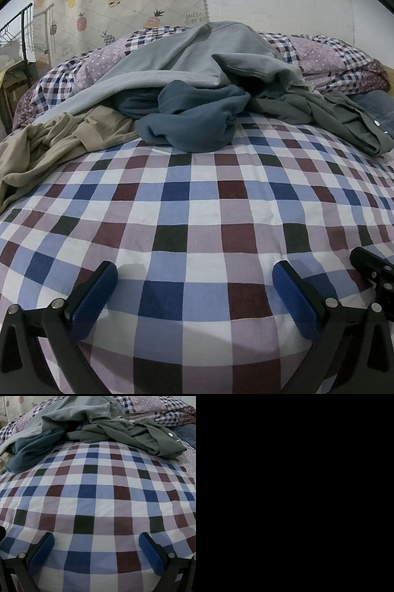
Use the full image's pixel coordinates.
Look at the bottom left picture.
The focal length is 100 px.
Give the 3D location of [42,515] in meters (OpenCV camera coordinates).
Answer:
(-0.072, 0.026, 0.119)

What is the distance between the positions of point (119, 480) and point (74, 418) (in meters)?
0.228

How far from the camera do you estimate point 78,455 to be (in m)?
0.208

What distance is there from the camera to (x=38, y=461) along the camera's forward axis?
0.215 m

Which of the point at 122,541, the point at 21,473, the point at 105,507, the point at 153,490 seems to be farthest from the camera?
the point at 21,473

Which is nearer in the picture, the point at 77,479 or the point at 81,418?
the point at 77,479

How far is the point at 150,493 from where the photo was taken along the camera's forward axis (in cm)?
14.9

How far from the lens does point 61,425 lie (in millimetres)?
252

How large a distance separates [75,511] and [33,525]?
59mm

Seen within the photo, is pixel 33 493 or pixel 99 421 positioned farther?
pixel 99 421

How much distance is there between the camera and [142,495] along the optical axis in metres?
0.146

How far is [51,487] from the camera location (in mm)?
150

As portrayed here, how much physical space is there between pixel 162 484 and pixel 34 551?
21.1 cm

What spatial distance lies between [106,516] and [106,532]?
2.1cm

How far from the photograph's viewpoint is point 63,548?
9.1 centimetres

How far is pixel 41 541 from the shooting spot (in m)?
0.079

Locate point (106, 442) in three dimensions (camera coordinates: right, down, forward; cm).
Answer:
(2.3, -13.9, 25.5)

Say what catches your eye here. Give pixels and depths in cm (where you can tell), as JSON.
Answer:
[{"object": "dark teal garment", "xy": [31, 452], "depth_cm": 19.1}, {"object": "grey sweatshirt", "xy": [74, 412]}, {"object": "olive green shirt", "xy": [132, 434], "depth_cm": 23.0}]
